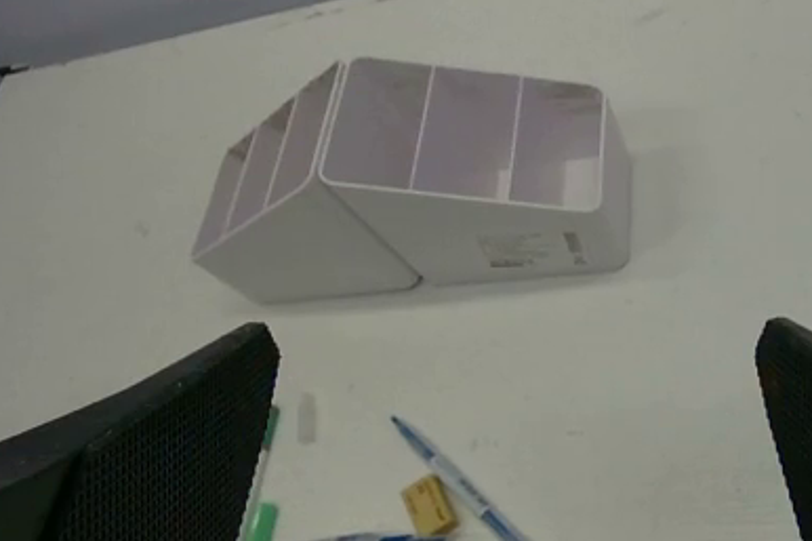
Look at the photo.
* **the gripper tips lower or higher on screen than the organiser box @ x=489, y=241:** lower
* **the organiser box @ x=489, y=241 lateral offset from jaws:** 2 centimetres to the left
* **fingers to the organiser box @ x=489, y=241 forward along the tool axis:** 23 centimetres
